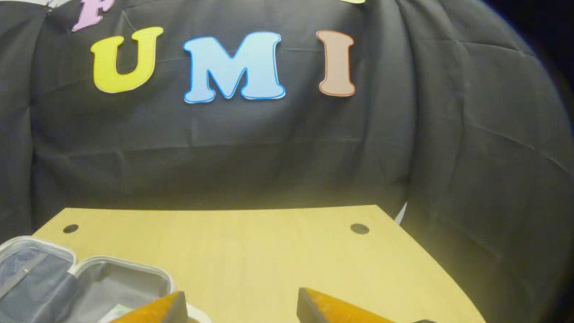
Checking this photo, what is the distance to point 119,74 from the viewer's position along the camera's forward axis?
0.622 metres

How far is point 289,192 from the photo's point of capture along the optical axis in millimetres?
833

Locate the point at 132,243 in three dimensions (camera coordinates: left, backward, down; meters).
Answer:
(0.367, -0.422, 0.219)

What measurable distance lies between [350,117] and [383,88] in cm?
20.3

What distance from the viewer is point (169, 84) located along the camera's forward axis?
2.221ft

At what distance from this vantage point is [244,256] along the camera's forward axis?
445 mm

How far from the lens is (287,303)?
0.326m

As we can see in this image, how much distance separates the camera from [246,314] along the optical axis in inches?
11.40

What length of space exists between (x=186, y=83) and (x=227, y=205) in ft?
1.723

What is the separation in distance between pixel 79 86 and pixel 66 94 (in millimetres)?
83

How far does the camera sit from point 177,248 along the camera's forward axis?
43.8cm

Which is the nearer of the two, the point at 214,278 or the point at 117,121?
the point at 214,278

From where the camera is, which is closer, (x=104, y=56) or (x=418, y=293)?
(x=418, y=293)

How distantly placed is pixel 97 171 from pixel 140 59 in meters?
0.534

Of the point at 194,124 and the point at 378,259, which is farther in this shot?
the point at 194,124

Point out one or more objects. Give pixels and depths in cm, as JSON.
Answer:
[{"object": "light wooden desk", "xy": [266, 267], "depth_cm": 41.7}, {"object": "creased black cloth wall", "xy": [423, 146], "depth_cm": 77.1}]

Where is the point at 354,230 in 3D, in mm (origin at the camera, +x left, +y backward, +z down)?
(-194, -586, 205)

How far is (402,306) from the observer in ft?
1.022
